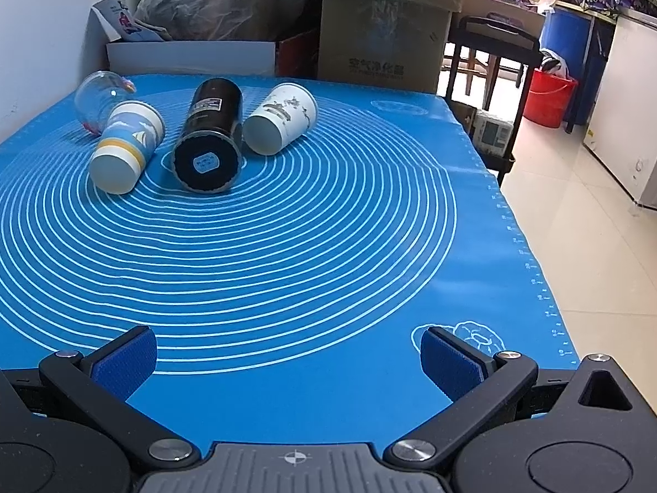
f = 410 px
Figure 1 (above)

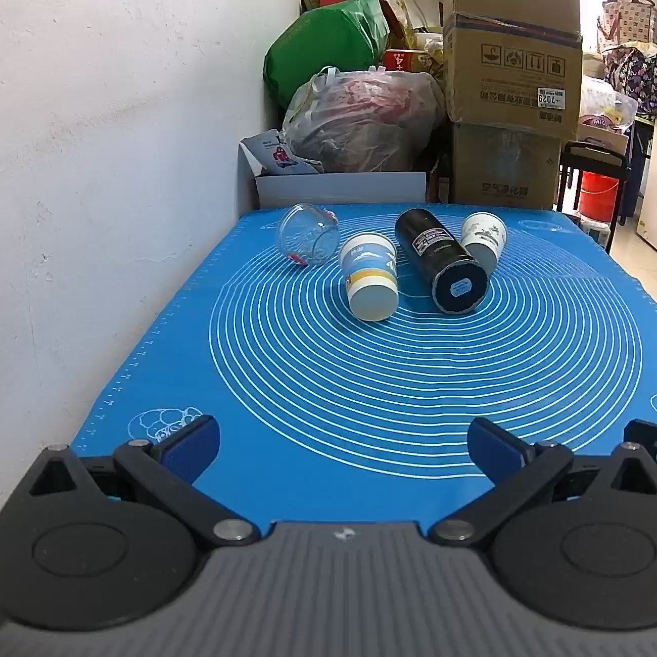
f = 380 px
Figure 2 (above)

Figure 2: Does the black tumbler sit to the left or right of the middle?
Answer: right
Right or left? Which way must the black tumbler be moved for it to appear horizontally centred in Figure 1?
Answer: right
